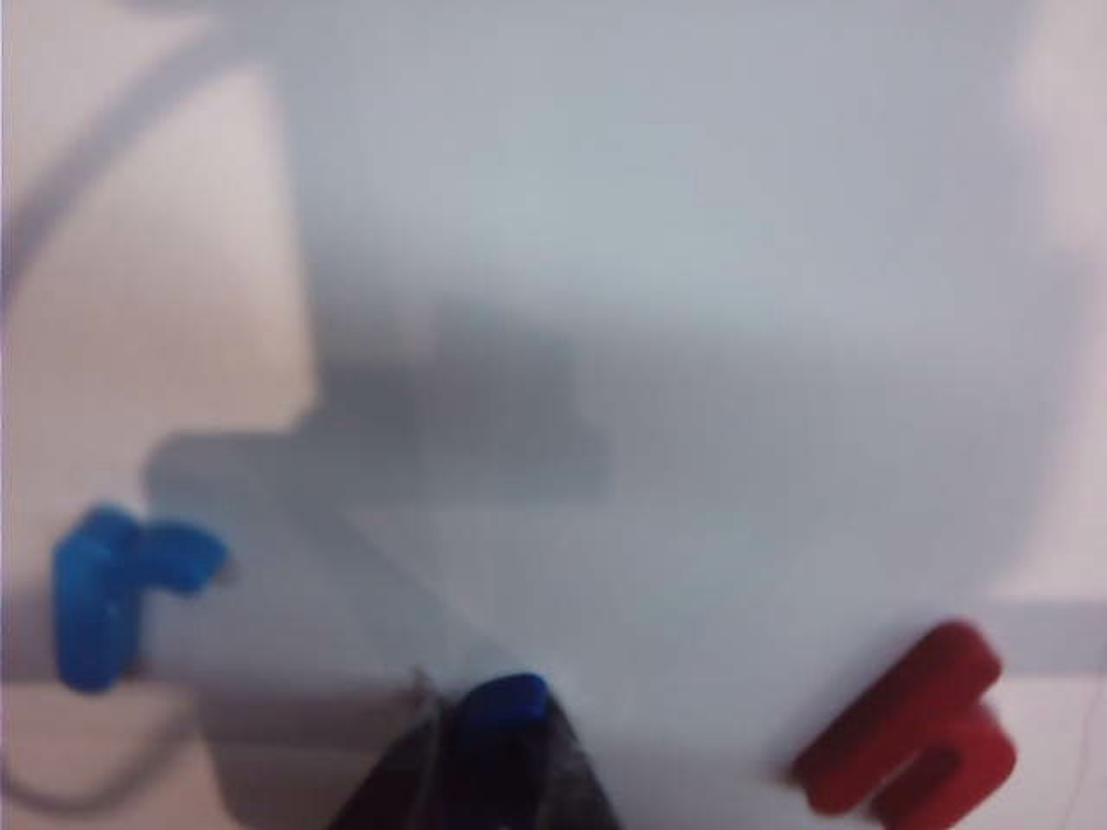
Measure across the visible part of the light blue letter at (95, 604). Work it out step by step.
Real size ≈ 2.0 cm
Edges: (54, 650), (173, 520)
Apparent size = sqrt((173 - 54)^2 + (650 - 520)^2) = 176 px
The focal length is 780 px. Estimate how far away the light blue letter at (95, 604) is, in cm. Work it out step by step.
Distance = focal length * real size / apparent size = 780 * 2.0 / 176 = 8.9 cm
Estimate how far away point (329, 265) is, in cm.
7.4
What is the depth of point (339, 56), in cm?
6.7
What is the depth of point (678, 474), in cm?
8.4
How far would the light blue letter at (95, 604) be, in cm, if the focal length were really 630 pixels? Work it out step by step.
Distance = focal length * real size / apparent size = 630 * 2.0 / 176 = 7.2 cm
